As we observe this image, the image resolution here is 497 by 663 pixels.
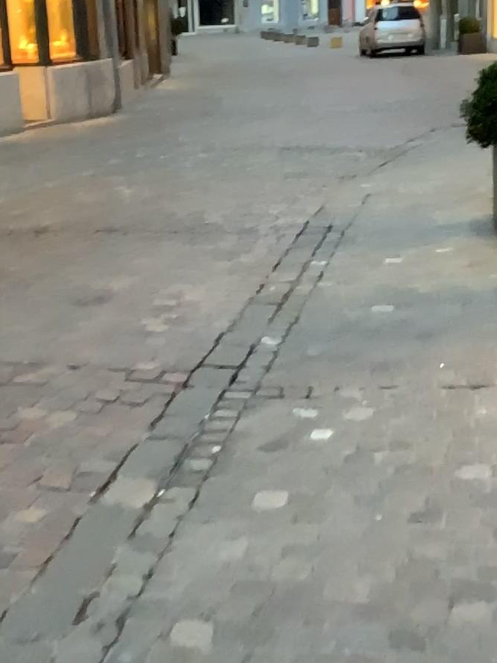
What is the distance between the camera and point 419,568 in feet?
9.14

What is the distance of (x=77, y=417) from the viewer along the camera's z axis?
3.90 metres

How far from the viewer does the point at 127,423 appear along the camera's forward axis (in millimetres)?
3857

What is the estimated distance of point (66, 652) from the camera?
2513 millimetres

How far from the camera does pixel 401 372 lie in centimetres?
425

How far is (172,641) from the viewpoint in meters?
2.54

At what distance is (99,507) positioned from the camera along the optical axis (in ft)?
10.6

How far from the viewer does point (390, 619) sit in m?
2.57

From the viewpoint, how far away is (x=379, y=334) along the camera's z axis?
4751 mm
